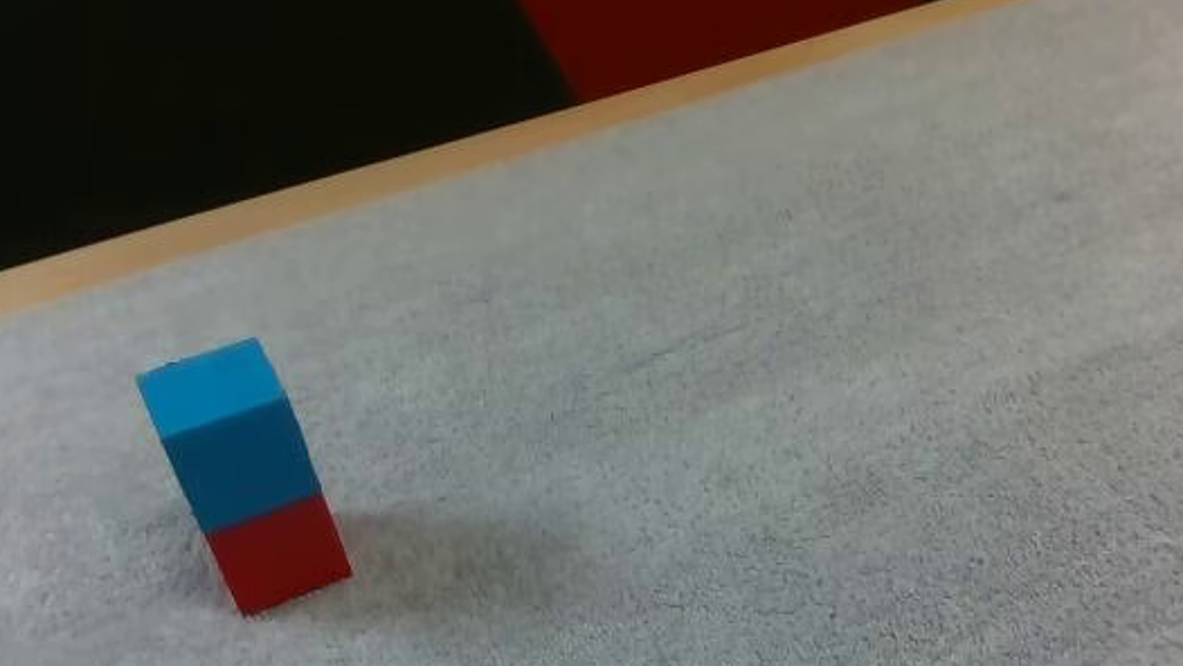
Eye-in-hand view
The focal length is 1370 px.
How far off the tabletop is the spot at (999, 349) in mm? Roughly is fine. 0 mm
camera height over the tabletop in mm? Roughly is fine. 322 mm
